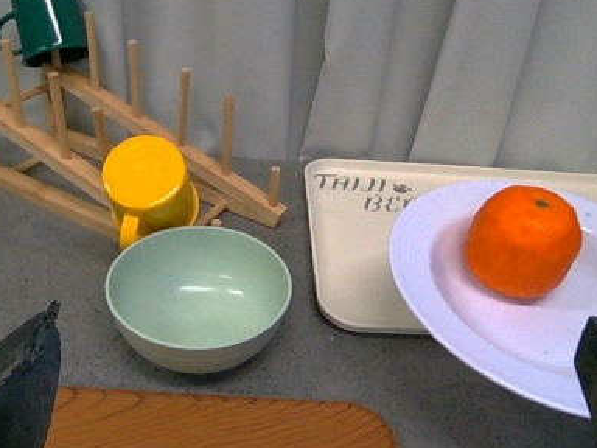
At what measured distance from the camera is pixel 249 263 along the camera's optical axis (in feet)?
1.656

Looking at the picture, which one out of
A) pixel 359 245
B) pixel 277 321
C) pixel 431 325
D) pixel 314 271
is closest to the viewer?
pixel 431 325

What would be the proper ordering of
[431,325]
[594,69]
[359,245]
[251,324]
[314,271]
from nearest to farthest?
[431,325] → [251,324] → [314,271] → [359,245] → [594,69]

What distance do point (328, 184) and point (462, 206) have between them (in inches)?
8.26

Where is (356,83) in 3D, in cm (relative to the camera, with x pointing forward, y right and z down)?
(68.3, 6.3, -15.3)

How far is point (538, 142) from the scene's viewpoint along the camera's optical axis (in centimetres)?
73.5

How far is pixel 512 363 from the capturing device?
0.393 meters

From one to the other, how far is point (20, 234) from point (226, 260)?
0.220 m

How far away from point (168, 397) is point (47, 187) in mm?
310

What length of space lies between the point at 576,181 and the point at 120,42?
54.7cm

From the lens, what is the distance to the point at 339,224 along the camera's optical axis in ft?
2.096

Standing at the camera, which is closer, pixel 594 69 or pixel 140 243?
pixel 140 243

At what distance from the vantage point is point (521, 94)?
0.704 meters

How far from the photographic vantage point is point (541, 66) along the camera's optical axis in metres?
0.685

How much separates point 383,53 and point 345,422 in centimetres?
40.3

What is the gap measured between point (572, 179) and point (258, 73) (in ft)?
1.273

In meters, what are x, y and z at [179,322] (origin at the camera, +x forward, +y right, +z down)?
(0.484, -0.094, 0.078)

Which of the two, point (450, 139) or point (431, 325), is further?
point (450, 139)

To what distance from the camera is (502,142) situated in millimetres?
736

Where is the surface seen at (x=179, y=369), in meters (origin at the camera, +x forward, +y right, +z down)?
(0.423, -0.082, 0.100)

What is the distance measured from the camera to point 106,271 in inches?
21.56

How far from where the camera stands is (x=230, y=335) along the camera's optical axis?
477mm

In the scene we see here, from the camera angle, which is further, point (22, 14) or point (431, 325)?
point (22, 14)
